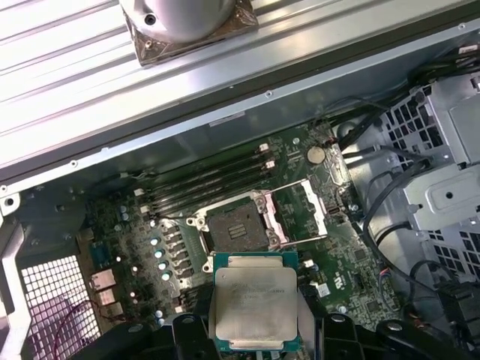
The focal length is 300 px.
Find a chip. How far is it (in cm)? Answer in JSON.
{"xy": [237, 229], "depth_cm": 33.6}
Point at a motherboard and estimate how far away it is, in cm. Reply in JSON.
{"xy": [277, 193], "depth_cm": 34.1}
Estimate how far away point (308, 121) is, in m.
0.343
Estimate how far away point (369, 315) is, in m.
0.328
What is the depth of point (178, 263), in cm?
33.6
